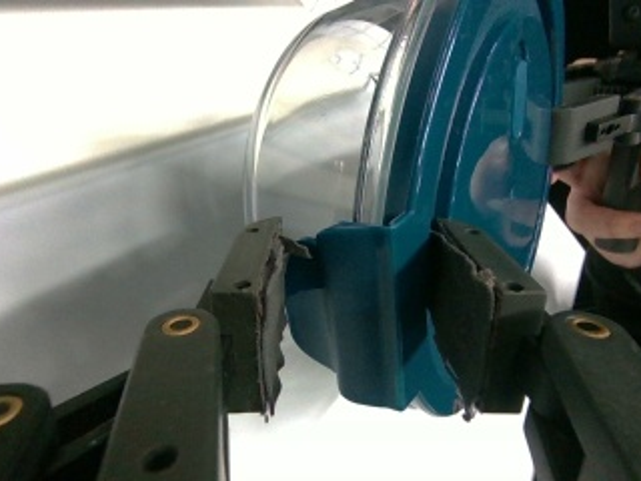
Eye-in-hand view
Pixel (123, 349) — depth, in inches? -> Depth: 6 in.
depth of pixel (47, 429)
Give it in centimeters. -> Estimated at 5 cm.
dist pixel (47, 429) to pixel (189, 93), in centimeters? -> About 20 cm.
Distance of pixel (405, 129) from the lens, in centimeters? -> Estimated at 9 cm.
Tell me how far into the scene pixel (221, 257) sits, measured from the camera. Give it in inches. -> 8 in from the camera.
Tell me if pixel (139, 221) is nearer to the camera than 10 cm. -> no
